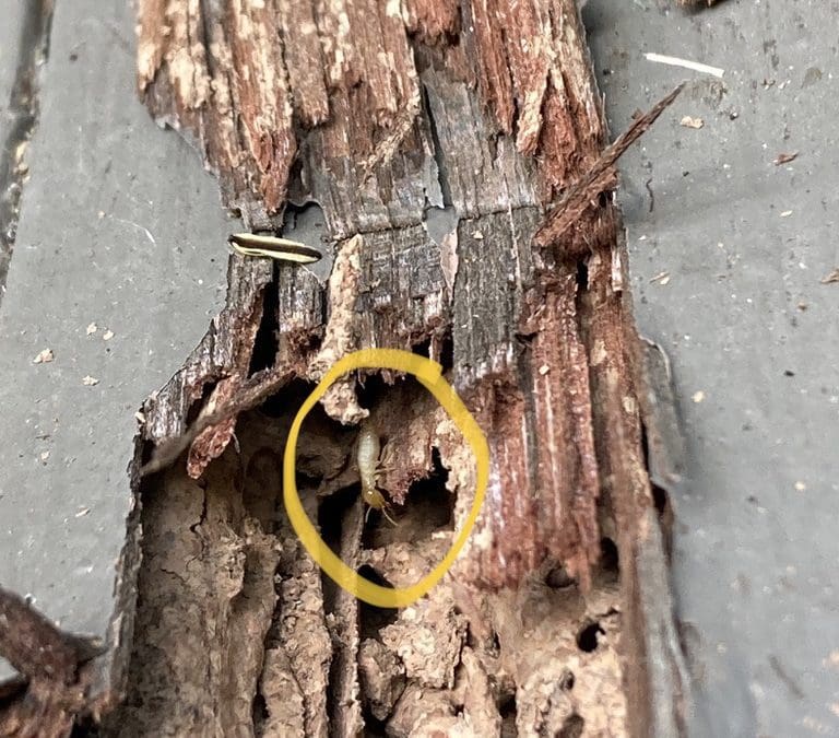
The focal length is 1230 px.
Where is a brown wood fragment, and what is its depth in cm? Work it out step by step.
Position in the image: (598, 176)
Opposite edges: (539, 244), (682, 83)
Size in pixels = √((682 − 539)² + (244 − 83)²) = 215 px
True size ≈ 1.1 cm
Distance = focal length × true size ÷ size in pixels = 1230 × 1.1 ÷ 215 = 6.3 cm
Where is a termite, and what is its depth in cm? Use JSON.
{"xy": [370, 468], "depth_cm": 6.9}
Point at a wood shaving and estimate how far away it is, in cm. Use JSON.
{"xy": [685, 63], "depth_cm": 7.3}
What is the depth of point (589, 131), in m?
0.07
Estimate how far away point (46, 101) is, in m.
0.08
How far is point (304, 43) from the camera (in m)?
0.07
